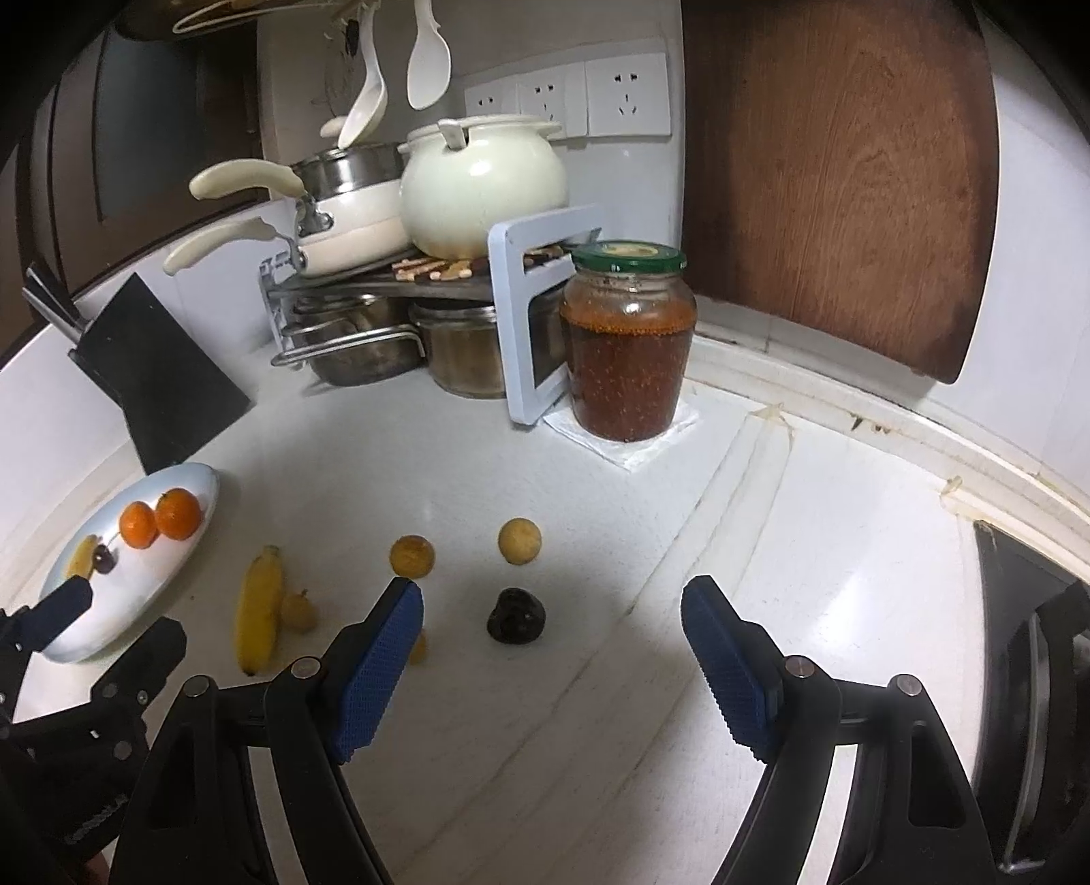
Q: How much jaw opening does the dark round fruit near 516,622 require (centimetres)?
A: I'd say 2.7 centimetres.
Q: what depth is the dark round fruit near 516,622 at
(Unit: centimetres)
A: Somewhere near 19.9 centimetres.
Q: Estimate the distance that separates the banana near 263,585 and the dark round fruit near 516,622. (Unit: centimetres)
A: Somewhere around 16.5 centimetres.
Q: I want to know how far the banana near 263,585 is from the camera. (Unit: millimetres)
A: Close to 212 millimetres.
